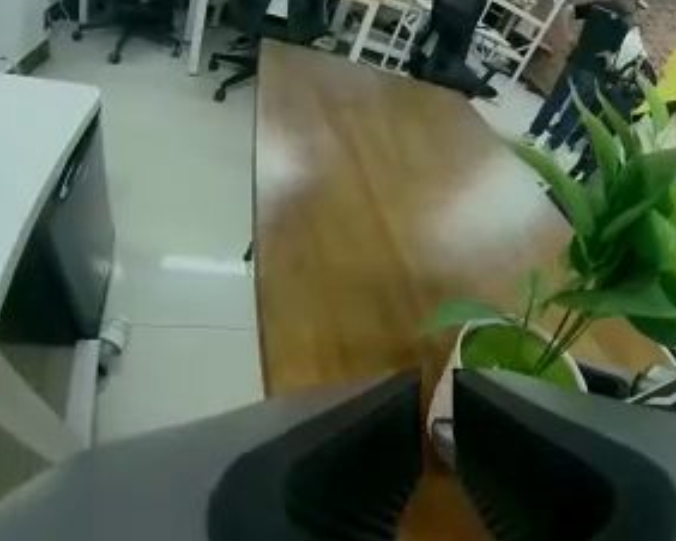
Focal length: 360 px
Relative to the camera, the point at (159, 326) sits at a depth of 113.1 centimeters.
The depth of the point at (332, 120) is 61.5 centimeters.
Measured from the camera, the closer of the point at (128, 288) and the point at (418, 27) is the point at (128, 288).
Of the point at (305, 87) and the point at (272, 125), the one in front from the camera's view is the point at (272, 125).
From the viewpoint of this photo, the point at (233, 360) is 113.8 centimeters away.
